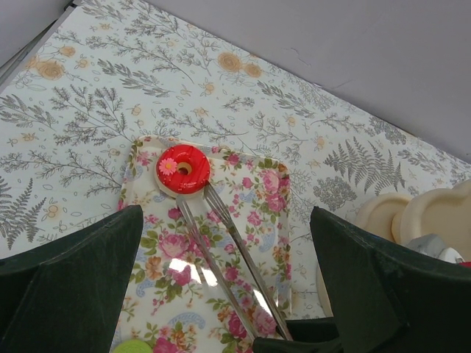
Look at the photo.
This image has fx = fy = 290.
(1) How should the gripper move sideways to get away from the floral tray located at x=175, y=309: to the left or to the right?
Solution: right
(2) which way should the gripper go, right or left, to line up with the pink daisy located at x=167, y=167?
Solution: left
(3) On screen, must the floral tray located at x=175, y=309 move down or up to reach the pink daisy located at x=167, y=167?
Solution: up
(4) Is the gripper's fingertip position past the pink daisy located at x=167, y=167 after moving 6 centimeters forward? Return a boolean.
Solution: False
